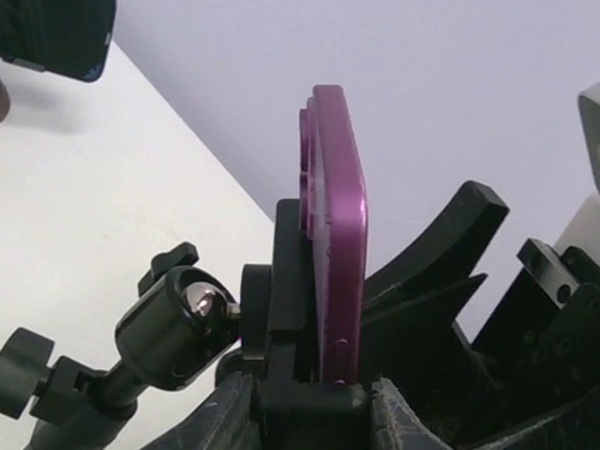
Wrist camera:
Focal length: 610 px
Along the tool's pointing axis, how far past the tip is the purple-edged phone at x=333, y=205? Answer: 1.1 cm
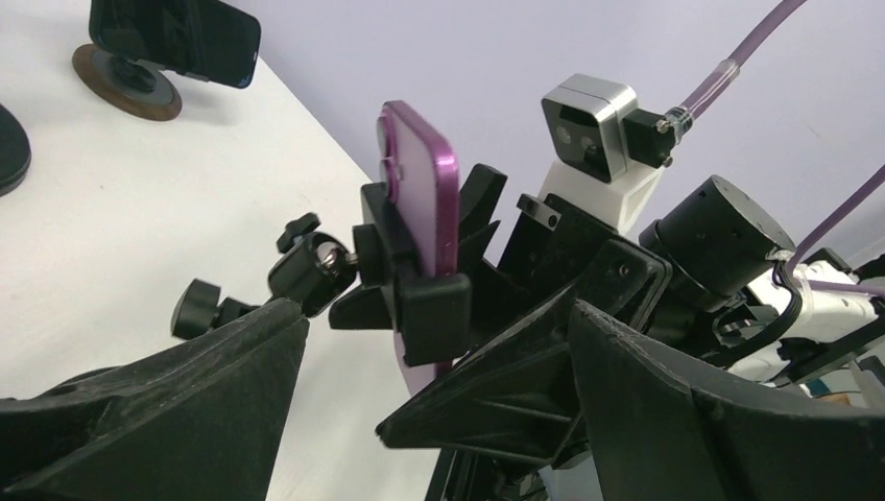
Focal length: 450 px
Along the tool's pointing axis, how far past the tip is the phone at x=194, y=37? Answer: 33.8 cm
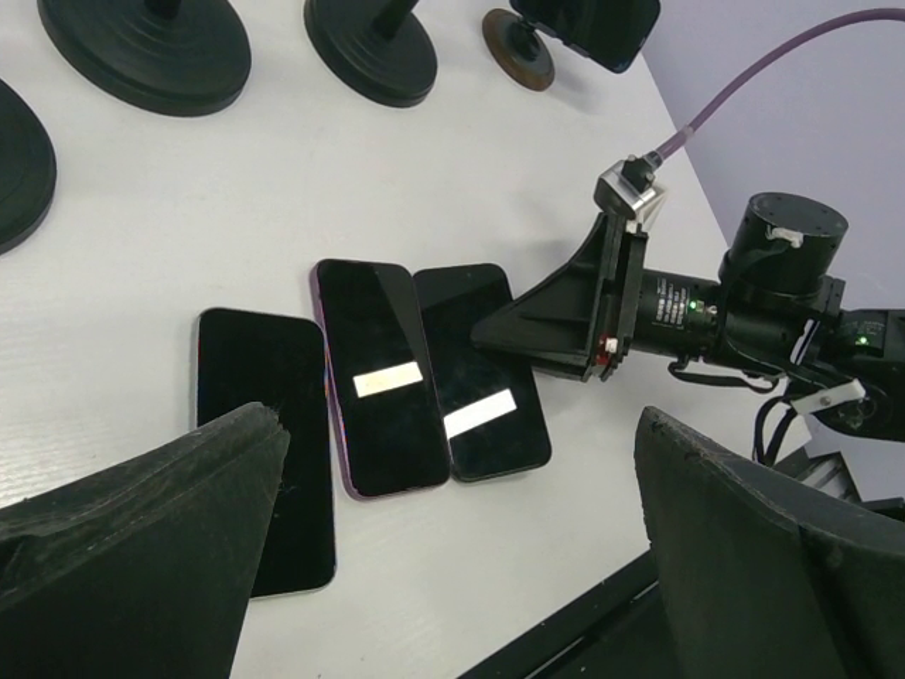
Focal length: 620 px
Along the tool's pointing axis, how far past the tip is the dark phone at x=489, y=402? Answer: 15.2 cm
